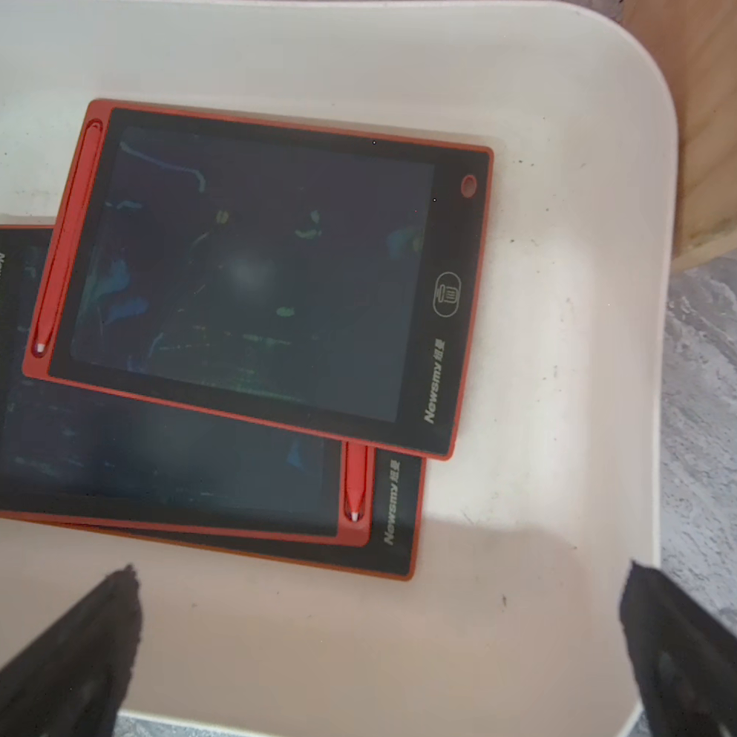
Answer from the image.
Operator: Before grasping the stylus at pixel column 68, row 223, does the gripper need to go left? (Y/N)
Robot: Y.
